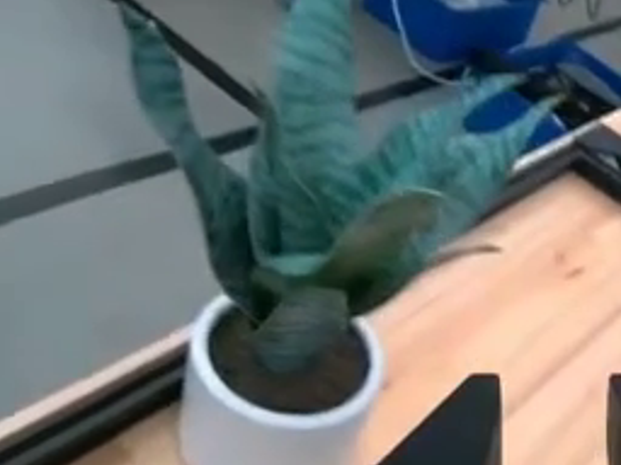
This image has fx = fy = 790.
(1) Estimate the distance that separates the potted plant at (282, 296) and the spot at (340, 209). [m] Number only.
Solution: 0.050
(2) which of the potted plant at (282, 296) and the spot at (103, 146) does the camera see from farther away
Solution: spot at (103, 146)
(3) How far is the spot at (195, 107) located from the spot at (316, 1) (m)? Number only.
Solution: 1.900
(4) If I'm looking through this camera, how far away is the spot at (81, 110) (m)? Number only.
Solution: 2.115
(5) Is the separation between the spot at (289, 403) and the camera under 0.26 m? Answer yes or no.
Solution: No
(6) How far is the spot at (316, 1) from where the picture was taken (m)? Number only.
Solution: 0.366
